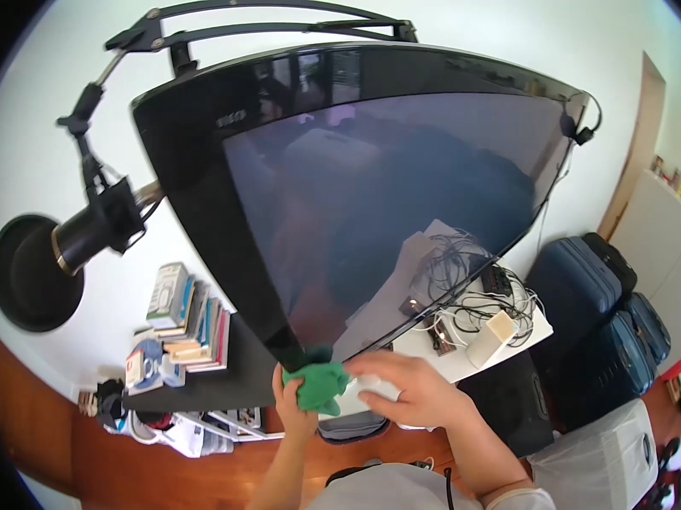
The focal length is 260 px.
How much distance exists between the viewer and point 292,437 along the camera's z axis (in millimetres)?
393

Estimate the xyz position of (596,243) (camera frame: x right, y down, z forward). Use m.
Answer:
(1.655, -0.092, 1.079)

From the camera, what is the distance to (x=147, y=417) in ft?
2.36

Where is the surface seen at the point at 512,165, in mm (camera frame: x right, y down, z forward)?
(1181, -638, 1459)

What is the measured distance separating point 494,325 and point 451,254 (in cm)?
42.0

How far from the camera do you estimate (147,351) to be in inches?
31.64

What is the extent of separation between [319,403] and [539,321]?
2.614ft

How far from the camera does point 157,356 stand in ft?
2.61

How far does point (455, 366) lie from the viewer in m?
0.68

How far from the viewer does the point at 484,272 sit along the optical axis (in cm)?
84.9

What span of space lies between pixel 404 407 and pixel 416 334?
0.54 metres

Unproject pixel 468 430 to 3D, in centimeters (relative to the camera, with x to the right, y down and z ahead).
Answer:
(14.9, 21.0, 23.2)

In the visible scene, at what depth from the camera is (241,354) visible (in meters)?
1.43

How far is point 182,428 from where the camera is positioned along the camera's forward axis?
0.79 meters

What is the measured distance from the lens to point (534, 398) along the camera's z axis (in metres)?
0.63
